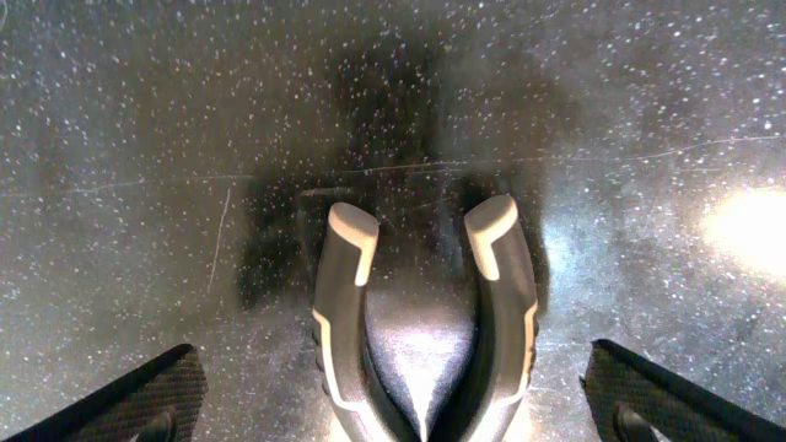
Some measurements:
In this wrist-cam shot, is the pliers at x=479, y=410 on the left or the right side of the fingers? right
